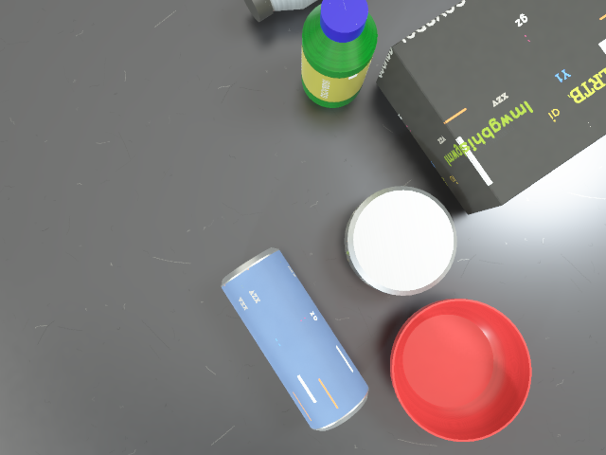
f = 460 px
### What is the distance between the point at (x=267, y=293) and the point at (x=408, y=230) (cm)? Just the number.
11.8

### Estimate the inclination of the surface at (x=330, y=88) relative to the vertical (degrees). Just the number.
0

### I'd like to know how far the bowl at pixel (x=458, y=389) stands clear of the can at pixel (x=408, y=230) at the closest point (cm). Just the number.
1.1

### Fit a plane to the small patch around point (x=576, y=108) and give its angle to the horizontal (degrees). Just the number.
0

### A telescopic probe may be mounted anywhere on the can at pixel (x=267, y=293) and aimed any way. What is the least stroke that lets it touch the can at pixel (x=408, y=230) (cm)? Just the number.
4.1

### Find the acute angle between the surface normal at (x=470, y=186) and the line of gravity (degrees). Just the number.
90

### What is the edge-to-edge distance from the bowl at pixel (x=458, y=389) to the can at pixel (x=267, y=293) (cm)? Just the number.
1.8

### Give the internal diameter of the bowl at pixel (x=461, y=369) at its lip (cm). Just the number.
10.2

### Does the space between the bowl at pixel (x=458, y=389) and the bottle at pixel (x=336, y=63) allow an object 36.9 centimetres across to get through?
No.

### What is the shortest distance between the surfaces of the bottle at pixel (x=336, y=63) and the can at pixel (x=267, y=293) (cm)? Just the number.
12.8

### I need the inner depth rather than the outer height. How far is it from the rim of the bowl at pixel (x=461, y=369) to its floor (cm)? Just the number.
3.2

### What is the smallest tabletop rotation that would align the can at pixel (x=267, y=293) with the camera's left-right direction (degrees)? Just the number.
57

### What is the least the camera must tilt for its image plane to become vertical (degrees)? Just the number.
86

